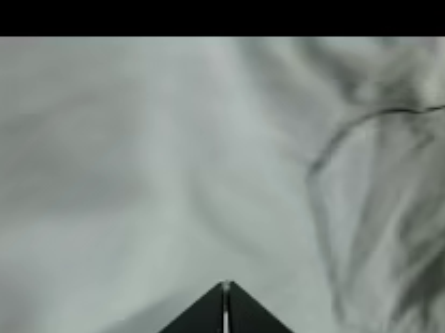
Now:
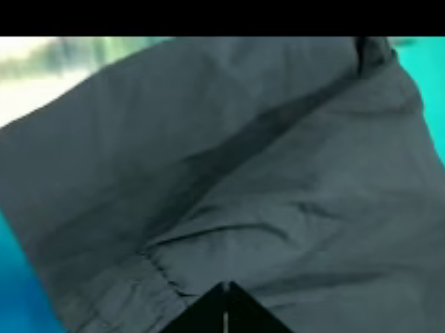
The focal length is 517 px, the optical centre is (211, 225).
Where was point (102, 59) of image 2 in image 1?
out of view
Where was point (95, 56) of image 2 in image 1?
out of view
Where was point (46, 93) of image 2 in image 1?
out of view
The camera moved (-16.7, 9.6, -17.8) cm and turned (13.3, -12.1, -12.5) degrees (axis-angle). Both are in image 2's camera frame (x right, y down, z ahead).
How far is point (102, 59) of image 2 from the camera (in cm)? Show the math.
Same point in image 1: out of view, so can't triangulate
Depth by eye: about 30.4 cm
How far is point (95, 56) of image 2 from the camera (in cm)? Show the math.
Same point in image 1: out of view, so can't triangulate
Depth by eye: about 30.3 cm
